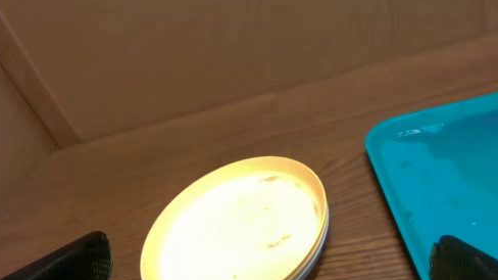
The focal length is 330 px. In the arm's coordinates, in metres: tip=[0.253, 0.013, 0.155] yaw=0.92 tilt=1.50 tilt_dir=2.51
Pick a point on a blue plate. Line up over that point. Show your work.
Blue plate: pixel (485, 160)
Going straight down, the gripper lands: below the image
Error right in the image ≈ 0.170 m
Error up in the image ≈ 0.197 m
Image right, in the arm's axes = (cos(yaw), sin(yaw)) = (cos(0.92), sin(0.92)) = (0.606, 0.796)
Image up, in the arm's axes = (-sin(yaw), cos(yaw)) = (-0.796, 0.606)
Move = error right · image right + error up · image up = 0.170 · (0.606, 0.796) + 0.197 · (-0.796, 0.606) = (-0.054, 0.255) m
Goal = tip + move = (0.253, 0.013) + (-0.054, 0.255) = (0.199, 0.268) m
Distance to move = √((-0.054)² + 0.255²) = 0.261 m
Lined up already (within 0.02 m)? 0.261 ≥ 0.02, so no
